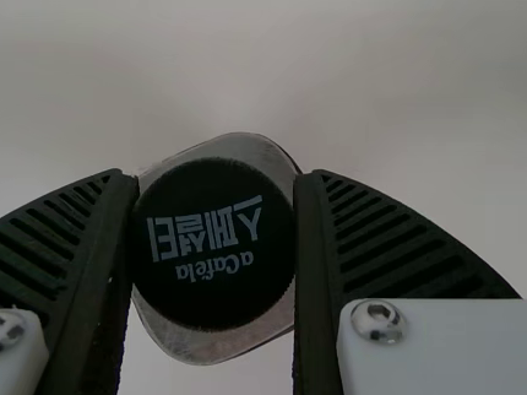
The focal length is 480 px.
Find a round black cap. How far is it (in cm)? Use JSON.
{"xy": [213, 222], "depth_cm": 10.7}
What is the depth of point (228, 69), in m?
0.291
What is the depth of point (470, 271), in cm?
8.5
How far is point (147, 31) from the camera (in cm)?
29.5
